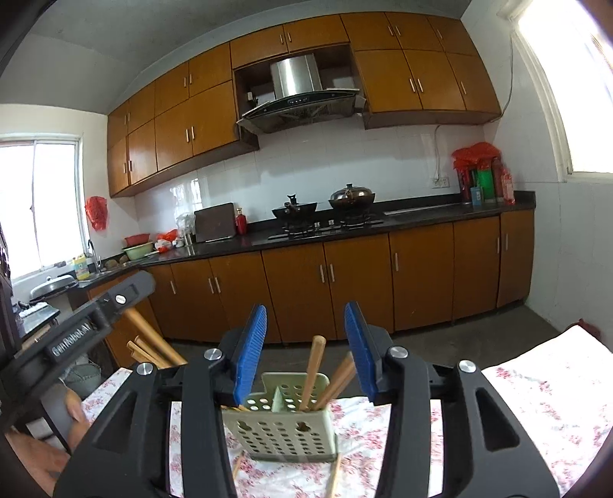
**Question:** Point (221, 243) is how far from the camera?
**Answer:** 5.6 feet

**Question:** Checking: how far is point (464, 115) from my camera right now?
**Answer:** 4.1 feet

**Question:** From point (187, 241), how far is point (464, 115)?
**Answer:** 8.3 feet

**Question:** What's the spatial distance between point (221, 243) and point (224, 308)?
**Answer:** 1.6 feet

